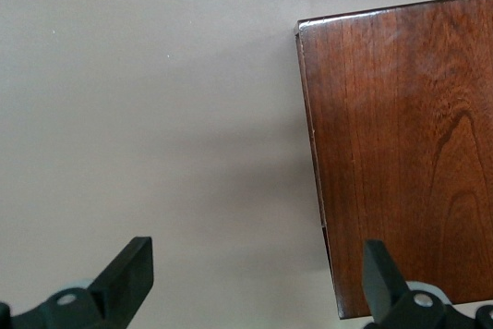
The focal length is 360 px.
**Question:** In the direction the gripper is pointing, how far off is the box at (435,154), in cm? Return JSON.
**Answer:** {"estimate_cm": 21.2}

**Question:** I need to center on the box. Shift left or right? Return JSON.
**Answer:** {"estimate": "right"}

